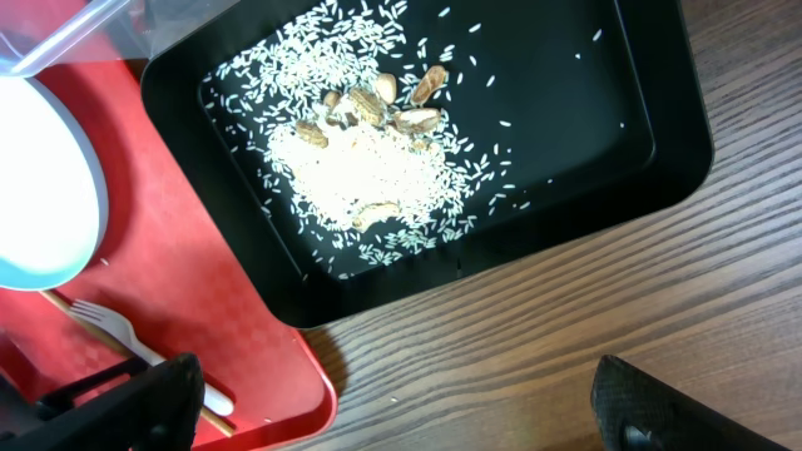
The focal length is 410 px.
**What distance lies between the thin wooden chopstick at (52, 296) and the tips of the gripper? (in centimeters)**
38.3

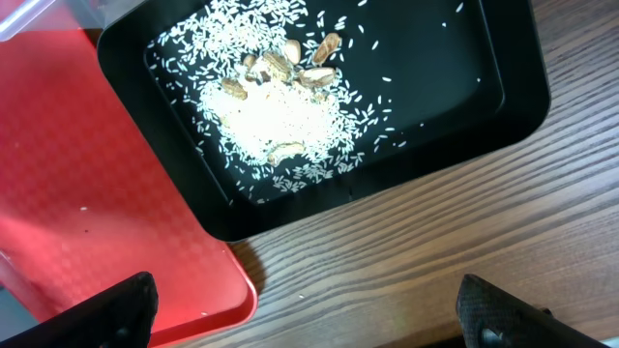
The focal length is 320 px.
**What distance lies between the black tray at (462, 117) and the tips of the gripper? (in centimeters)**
20.6

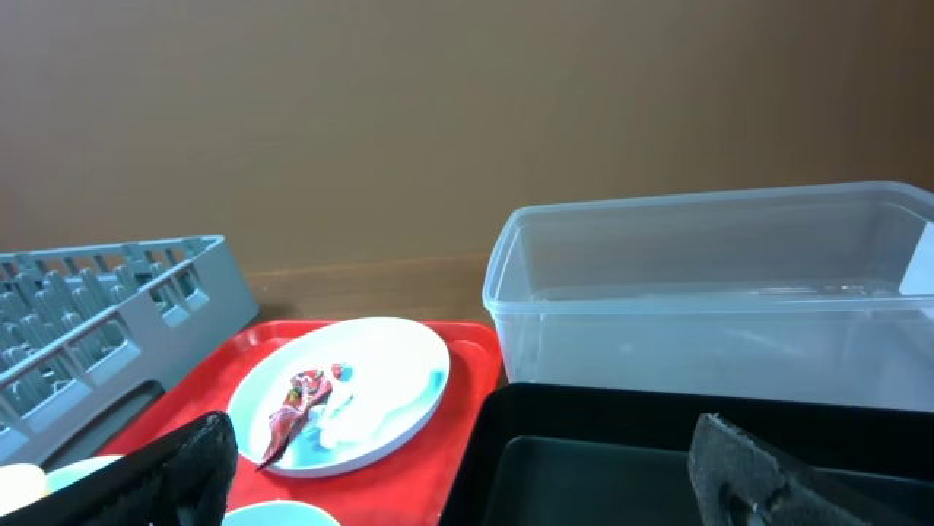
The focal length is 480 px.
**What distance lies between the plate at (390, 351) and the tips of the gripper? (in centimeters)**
35.5

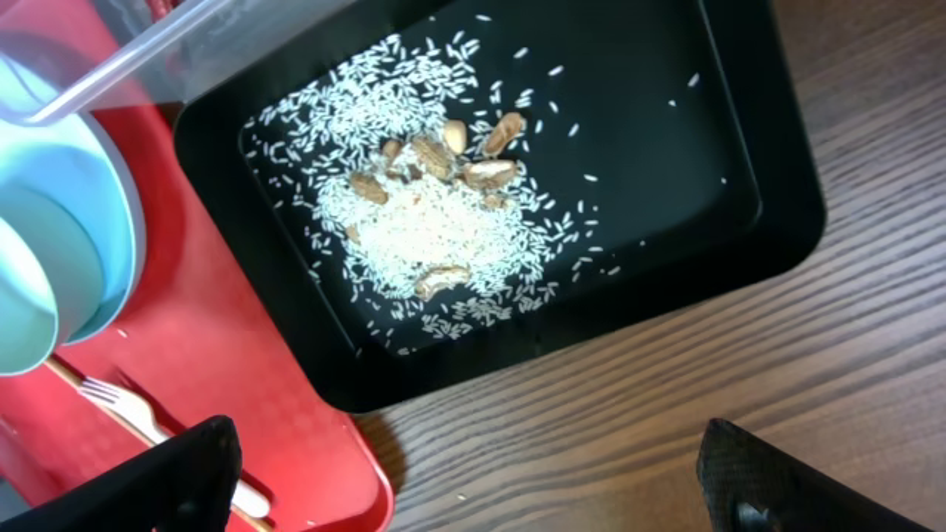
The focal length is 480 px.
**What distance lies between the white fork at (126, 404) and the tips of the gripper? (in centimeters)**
35.3

